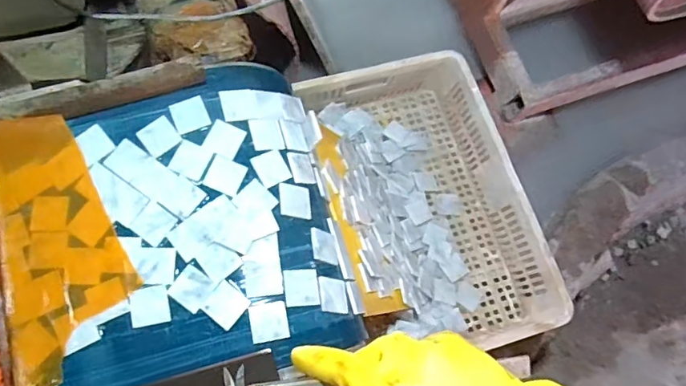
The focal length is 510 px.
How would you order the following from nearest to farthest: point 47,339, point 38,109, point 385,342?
point 385,342
point 47,339
point 38,109

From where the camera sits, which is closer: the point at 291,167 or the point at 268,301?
the point at 268,301

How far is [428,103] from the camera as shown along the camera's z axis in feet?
3.622

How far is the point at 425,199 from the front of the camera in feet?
3.401

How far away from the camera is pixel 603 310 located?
1266 mm

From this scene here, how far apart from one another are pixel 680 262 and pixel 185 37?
125.8 cm

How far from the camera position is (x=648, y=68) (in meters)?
1.228

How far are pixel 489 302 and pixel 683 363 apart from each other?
0.595 meters

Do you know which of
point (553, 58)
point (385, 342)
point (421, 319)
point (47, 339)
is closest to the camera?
point (385, 342)

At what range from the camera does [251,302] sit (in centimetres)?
62.1

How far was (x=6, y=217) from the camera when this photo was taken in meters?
0.593

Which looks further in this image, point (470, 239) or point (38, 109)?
point (470, 239)

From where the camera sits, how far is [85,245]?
602 mm

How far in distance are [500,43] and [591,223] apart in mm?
466

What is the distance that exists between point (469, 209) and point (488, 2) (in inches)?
19.80

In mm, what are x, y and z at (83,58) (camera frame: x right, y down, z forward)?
(-436, -225, 823)

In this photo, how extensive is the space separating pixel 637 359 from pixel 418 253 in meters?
0.647

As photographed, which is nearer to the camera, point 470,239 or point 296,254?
point 296,254

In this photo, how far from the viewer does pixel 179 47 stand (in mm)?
763

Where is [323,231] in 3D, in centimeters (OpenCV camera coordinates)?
(-2.8, 5.3, 69.6)

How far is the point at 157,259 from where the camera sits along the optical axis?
2.008ft

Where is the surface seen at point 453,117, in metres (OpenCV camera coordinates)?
(0.227, -0.156, 1.085)

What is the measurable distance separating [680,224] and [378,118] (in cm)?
83.1
